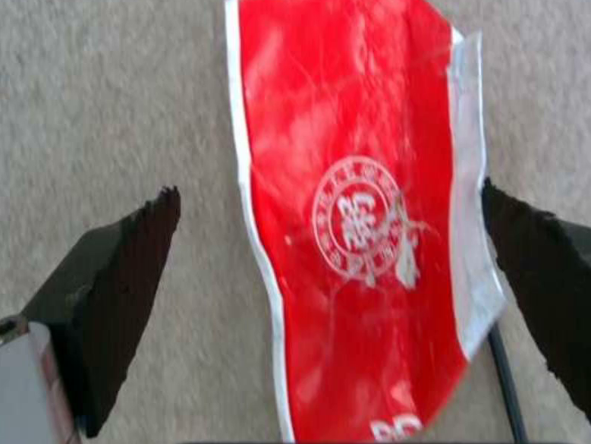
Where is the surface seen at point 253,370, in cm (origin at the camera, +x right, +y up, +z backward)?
(-1.9, -5.2, -17.6)

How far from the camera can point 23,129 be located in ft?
0.580

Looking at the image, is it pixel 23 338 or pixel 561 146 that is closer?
pixel 23 338

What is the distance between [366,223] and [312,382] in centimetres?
5.7

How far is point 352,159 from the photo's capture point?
0.161 meters

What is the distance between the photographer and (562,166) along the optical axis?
0.620 ft

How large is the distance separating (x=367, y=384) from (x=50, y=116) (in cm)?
17.6

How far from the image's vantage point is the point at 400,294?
0.160 meters

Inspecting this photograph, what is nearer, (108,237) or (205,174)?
(108,237)

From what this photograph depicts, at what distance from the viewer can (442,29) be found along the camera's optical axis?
0.157 meters

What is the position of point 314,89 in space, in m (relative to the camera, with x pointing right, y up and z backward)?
(0.009, 0.044, -0.162)

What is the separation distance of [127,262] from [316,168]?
0.089m

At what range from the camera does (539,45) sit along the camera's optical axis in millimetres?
191

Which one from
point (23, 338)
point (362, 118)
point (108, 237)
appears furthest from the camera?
point (362, 118)

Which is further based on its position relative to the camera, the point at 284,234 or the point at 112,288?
the point at 284,234

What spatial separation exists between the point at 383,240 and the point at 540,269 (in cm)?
7.0

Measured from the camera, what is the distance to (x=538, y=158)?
18.9 centimetres

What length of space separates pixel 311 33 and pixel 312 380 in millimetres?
116

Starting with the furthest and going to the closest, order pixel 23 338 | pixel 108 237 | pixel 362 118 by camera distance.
pixel 362 118 → pixel 108 237 → pixel 23 338

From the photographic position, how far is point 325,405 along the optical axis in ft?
0.533

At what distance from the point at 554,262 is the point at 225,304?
0.432ft

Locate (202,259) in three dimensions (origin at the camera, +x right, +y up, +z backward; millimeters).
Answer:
(-44, -14, -178)

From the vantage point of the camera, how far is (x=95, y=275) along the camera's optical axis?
82mm
